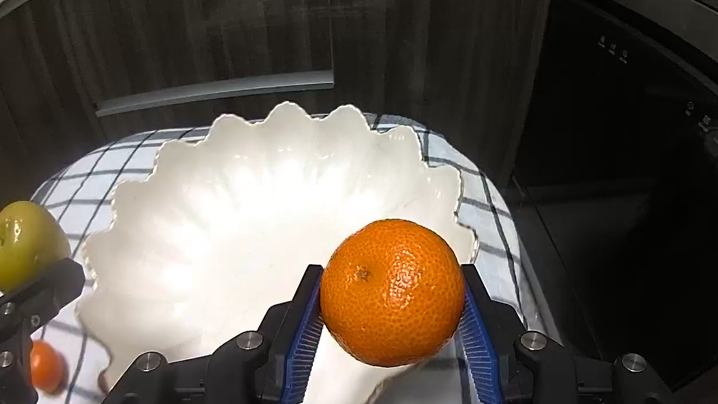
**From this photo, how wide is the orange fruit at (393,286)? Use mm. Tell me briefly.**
It's about 42 millimetres across.

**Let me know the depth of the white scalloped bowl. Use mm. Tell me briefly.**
About 273 millimetres.

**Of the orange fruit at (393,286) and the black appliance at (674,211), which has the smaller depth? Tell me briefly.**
The orange fruit is nearer.

